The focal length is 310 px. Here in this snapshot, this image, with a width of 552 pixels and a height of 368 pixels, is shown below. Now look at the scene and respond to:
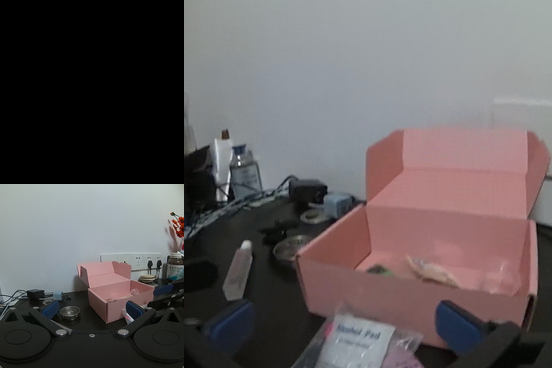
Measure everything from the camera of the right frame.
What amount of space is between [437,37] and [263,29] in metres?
0.41

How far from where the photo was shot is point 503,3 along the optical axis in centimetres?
33.5

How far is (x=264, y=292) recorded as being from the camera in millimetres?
283

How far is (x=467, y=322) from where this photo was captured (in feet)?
0.33

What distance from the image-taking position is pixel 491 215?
0.883ft

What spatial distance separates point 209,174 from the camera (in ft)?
2.32

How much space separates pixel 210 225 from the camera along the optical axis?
0.49 meters

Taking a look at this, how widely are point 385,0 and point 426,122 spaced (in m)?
0.21

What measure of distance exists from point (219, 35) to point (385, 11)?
52.8 cm

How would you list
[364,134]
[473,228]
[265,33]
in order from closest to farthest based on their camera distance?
[473,228]
[364,134]
[265,33]

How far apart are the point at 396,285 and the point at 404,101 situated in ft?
1.11

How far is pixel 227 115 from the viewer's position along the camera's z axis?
2.539 ft

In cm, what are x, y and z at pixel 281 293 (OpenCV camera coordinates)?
(-8.5, 10.7, 28.1)

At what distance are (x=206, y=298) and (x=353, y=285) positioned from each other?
0.578 feet

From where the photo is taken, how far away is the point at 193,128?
92.2 centimetres

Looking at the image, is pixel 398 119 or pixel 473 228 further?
pixel 398 119

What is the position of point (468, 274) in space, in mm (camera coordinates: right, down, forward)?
(100, 85, 281)

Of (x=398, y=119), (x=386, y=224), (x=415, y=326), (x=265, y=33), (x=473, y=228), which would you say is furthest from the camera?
(x=265, y=33)

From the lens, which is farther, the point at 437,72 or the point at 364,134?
the point at 364,134

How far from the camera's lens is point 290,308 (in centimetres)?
25.7

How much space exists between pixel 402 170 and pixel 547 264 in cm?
21.3

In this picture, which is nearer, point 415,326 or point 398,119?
point 415,326

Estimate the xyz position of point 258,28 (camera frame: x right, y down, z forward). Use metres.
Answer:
(-0.241, -0.369, 0.618)
